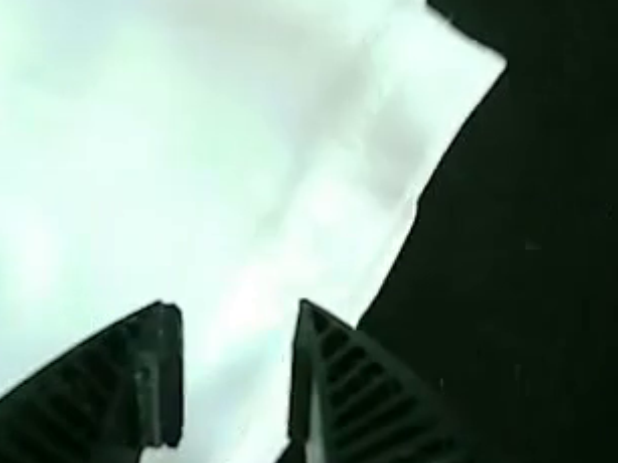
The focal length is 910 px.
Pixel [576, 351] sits 22.0 cm from the camera.
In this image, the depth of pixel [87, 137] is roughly 18.8 cm.
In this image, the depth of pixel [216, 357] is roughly 19.9 cm.
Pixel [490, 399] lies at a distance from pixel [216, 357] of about 6.6 cm.
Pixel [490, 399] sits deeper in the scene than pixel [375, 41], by 3.4 cm.
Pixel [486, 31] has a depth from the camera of 20.1 cm.
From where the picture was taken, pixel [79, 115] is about 18.7 cm away.
